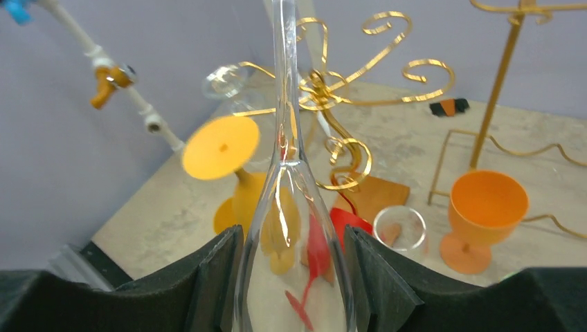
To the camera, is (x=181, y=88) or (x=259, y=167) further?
(x=181, y=88)

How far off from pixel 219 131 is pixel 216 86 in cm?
7.7

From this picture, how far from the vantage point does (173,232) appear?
2.152ft

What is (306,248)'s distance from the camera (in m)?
0.113

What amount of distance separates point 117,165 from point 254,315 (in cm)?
77.1

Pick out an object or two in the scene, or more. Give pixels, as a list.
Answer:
- clear wine glass (287, 173)

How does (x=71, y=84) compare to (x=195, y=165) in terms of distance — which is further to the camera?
(x=71, y=84)

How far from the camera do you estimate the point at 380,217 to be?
0.367 meters

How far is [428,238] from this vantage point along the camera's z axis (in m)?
0.510

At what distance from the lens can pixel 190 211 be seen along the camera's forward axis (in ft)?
2.234

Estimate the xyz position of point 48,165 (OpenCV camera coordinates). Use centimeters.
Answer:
(-52.9, -1.0, 62.8)

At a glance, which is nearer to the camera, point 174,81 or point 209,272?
point 209,272

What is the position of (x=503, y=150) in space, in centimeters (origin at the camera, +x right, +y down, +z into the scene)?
(39.0, -3.8, 56.8)

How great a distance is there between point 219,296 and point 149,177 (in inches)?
32.74

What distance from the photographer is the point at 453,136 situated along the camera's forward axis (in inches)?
24.57

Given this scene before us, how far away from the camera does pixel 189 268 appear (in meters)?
0.085

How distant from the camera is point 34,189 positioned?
2.037ft

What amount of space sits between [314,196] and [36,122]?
71.9 cm
